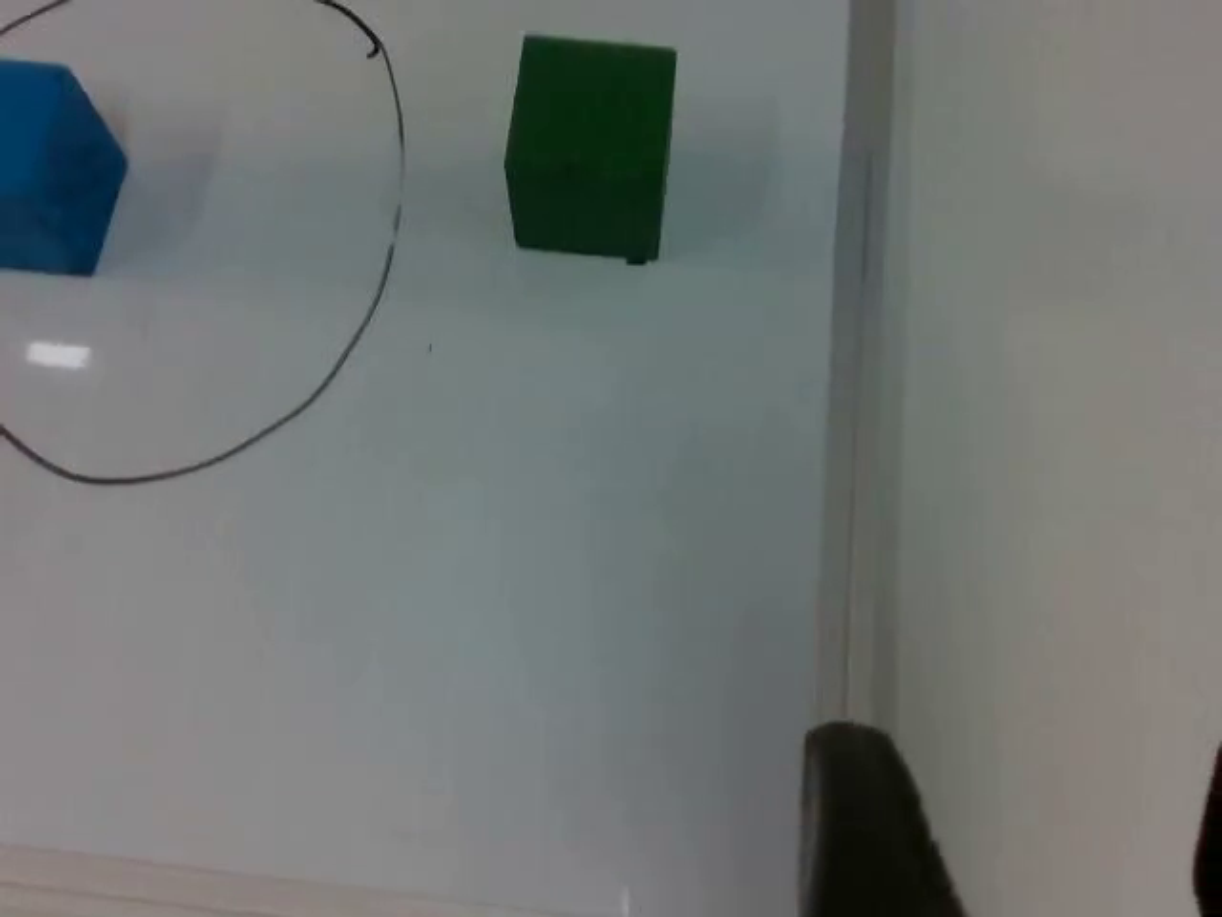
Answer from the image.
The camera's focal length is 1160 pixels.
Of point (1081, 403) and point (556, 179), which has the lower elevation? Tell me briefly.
Point (1081, 403) is lower.
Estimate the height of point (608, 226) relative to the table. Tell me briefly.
It's 1.9 cm up.
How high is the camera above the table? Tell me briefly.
The camera is at 35.2 cm.
